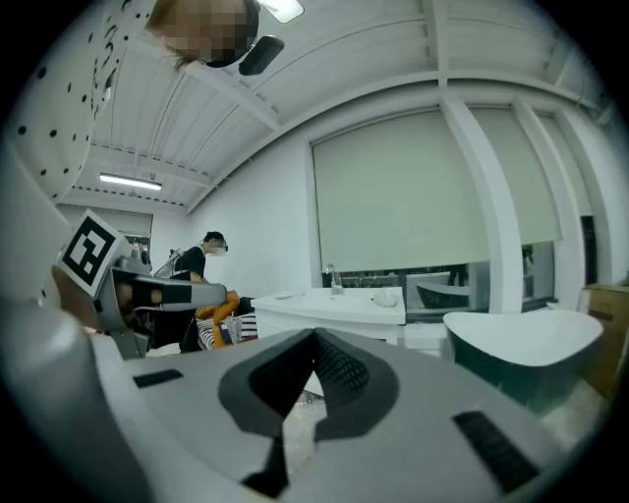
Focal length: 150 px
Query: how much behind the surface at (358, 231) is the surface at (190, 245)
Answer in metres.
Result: 1.85
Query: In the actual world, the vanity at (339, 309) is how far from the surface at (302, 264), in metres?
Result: 0.76
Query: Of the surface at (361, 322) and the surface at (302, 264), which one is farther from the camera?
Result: surface at (302, 264)
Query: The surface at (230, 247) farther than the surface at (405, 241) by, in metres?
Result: 0.96
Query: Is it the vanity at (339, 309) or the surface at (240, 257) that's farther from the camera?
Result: surface at (240, 257)
